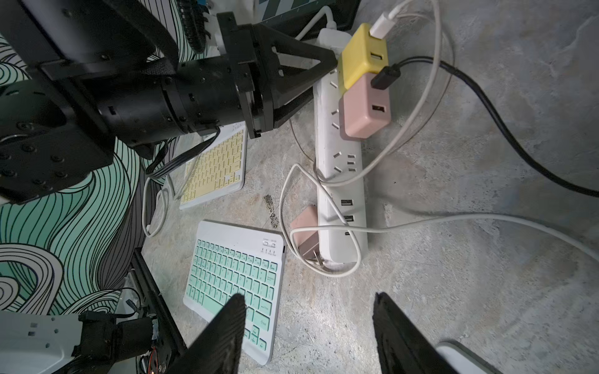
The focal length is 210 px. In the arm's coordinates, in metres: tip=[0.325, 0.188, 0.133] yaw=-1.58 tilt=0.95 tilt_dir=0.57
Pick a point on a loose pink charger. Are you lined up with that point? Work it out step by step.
Loose pink charger: at (306, 233)
Going straight down, the gripper lands at: (392, 277)
Error right in the picture ≈ -0.079 m
Error up in the picture ≈ 0.039 m
Picture right, in the arm's axes = (cos(yaw), sin(yaw)) = (cos(-1.58), sin(-1.58)) = (-0.009, -1.000)
Picture up, in the arm's axes = (-sin(yaw), cos(yaw)) = (1.000, -0.009)
Move = error right * picture right + error up * picture up = -0.079 * (-0.009, -1.000) + 0.039 * (1.000, -0.009) = (0.040, 0.079) m
New position = tip + move = (0.325, 0.188) + (0.040, 0.079) = (0.365, 0.267) m
Length of the move = sqrt(0.040^2 + 0.079^2) = 0.089 m
Lined up (within 0.02 m)? 0.089 >= 0.02, so no
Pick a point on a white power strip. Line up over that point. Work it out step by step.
White power strip: at (341, 193)
Going straight down, the gripper lands at: (392, 277)
Error right in the picture ≈ -0.027 m
Error up in the picture ≈ 0.071 m
Picture right, in the arm's axes = (cos(yaw), sin(yaw)) = (cos(-1.58), sin(-1.58)) = (-0.009, -1.000)
Picture up, in the arm's axes = (-sin(yaw), cos(yaw)) = (1.000, -0.009)
Move = error right * picture right + error up * picture up = -0.027 * (-0.009, -1.000) + 0.071 * (1.000, -0.009) = (0.071, 0.026) m
New position = tip + move = (0.325, 0.188) + (0.071, 0.026) = (0.396, 0.214) m
Length of the move = sqrt(0.071^2 + 0.026^2) = 0.076 m
Lined up to begin with (within 0.02 m)? 0.076 >= 0.02, so no
